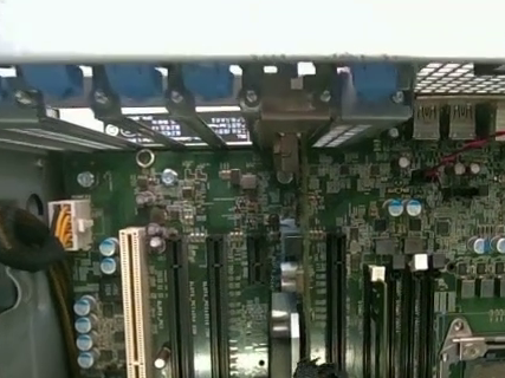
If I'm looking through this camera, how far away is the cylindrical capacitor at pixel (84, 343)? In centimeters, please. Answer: 23.4 centimetres.
